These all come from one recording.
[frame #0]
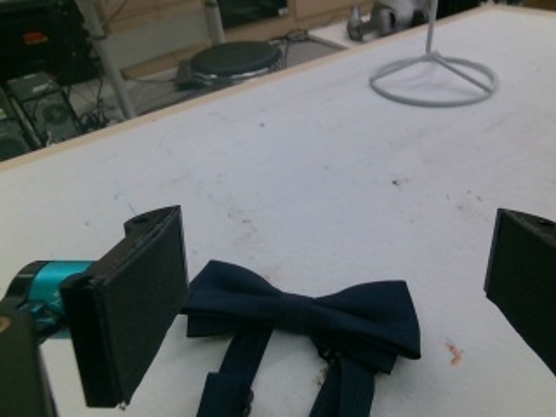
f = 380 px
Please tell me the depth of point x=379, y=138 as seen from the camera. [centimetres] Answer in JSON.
{"estimate_cm": 33.4}
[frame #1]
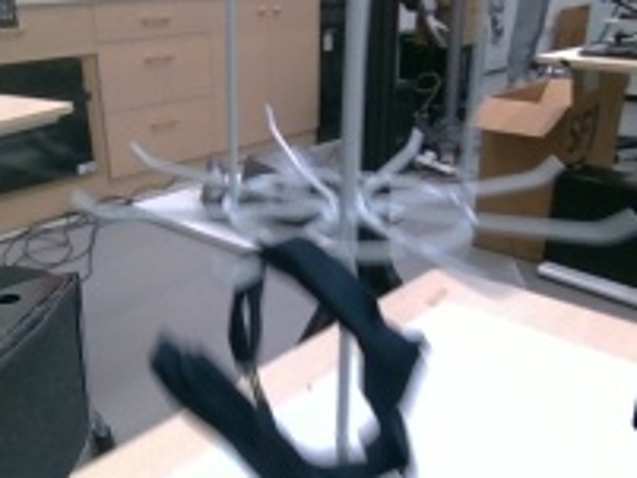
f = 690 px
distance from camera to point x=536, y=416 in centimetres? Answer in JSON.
{"estimate_cm": 48.3}
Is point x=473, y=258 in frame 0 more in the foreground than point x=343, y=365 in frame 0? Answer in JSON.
{"estimate": false}
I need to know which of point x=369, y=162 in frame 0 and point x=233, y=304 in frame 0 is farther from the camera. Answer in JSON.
{"estimate": "point x=369, y=162 in frame 0"}
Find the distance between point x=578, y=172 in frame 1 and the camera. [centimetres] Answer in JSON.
{"estimate_cm": 219.0}
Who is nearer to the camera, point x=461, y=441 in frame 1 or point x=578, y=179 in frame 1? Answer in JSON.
{"estimate": "point x=461, y=441 in frame 1"}
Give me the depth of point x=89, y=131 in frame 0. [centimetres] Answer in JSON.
{"estimate_cm": 182.1}
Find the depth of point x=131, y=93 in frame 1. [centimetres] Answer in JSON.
{"estimate_cm": 284.2}
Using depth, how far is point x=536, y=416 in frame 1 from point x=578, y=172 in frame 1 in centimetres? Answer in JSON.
{"estimate_cm": 185.8}
